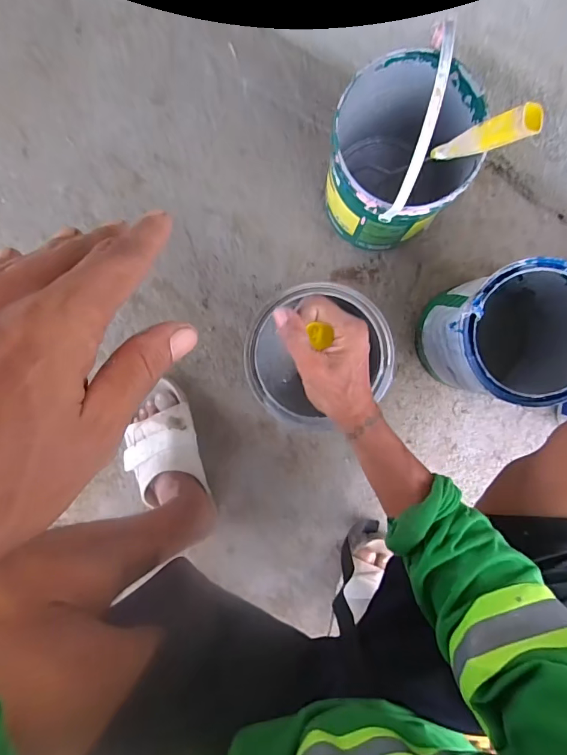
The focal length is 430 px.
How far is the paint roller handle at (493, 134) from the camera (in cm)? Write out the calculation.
Edge pixels: (428, 157), (544, 113)
Actual size ≈ 13.0 cm
Size in pixels = sqrt((544 - 428)^2 + (157 - 113)^2) = 124 px
Distance = focal length * actual size / size in pixels = 430 * 13.0 / 124 = 45.1 cm
